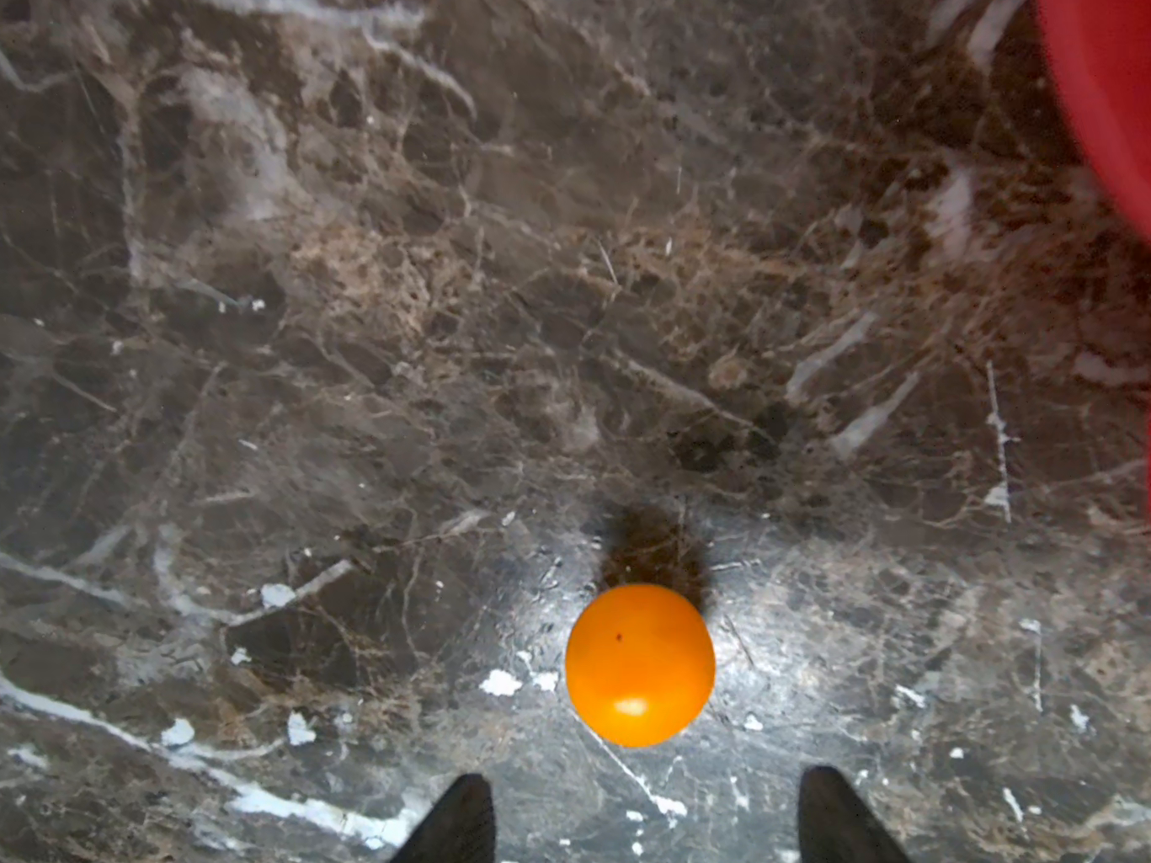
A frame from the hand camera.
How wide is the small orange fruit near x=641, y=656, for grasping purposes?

~3 cm

